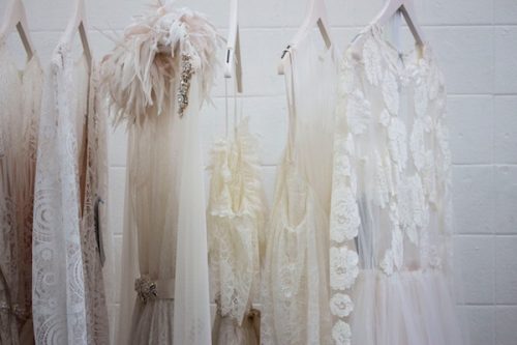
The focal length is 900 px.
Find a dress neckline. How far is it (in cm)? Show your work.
Pixel: (397, 56)
Edges: (361, 32), (427, 66)
Size in the image = sqrt((427 - 361)^2 + (66 - 32)^2) = 74 px
True size ≈ 14.6 cm
Depth = focal length * true size / size in the image = 900 * 14.6 / 74 = 177.6 cm
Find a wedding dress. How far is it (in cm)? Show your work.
Pixel: (164, 175)
Edges: (161, 7), (164, 343)
Size in the image = sqrt((164 - 161)^2 + (343 - 7)^2) = 336 px
True size ≈ 61.2 cm
Depth = focal length * true size / size in the image = 900 * 61.2 / 336 = 163.9 cm
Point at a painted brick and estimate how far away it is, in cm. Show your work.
Pixel: (475, 268)
Edges: (472, 236), (478, 304)
Size in the image = sqrt((478 - 472)^2 + (304 - 236)^2) = 68 px
True size ≈ 16.3 cm
Depth = focal length * true size / size in the image = 900 * 16.3 / 68 = 215.7 cm
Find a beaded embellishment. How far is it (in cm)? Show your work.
Pixel: (184, 83)
Edges: (181, 116), (187, 54)
Size in the image = sqrt((187 - 181)^2 + (116 - 54)^2) = 62 px
True size ≈ 11.0 cm
Depth = focal length * true size / size in the image = 900 * 11.0 / 62 = 159.7 cm
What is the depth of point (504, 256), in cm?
217.3
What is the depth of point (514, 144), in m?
2.184
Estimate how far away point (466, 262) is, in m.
2.175
